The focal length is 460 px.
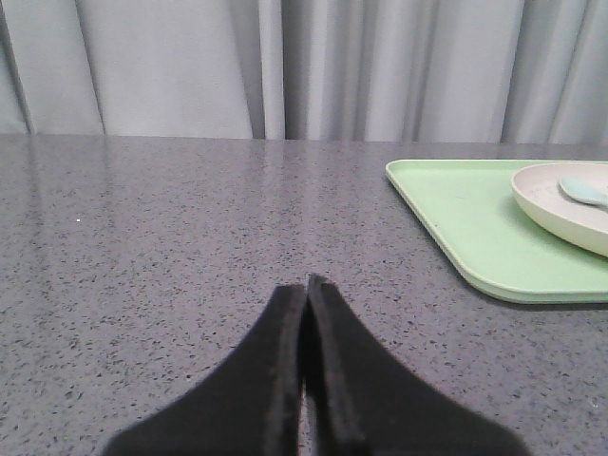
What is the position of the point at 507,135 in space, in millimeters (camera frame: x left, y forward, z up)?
(-296, 683, 104)

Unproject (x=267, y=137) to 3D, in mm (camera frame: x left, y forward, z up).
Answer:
(52, 648, 97)

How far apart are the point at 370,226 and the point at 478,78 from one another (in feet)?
1.21

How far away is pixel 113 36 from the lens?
0.58 metres

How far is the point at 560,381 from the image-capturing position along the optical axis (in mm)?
225

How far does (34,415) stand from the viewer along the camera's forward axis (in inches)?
7.72

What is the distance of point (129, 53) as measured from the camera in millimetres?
592

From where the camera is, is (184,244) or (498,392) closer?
(498,392)

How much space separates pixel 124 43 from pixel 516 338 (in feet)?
1.80

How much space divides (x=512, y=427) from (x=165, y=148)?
0.49 meters

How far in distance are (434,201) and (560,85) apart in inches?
14.20

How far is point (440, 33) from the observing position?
627mm

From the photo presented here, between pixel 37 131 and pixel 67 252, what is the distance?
1.198 feet

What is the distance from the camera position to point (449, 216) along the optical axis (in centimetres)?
40.5

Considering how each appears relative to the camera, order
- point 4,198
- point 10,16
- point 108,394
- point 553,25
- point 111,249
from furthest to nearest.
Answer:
point 553,25, point 10,16, point 4,198, point 111,249, point 108,394

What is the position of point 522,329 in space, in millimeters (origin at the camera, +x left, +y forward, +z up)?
(-121, 262, -68)

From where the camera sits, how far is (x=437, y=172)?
51.6cm

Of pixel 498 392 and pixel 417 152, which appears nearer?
pixel 498 392

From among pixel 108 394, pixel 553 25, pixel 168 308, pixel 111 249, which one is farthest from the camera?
pixel 553 25

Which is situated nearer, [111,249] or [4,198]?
[111,249]

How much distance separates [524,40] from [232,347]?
1.987 feet

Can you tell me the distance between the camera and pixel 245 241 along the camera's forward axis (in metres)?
0.35

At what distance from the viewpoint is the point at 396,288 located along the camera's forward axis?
296mm
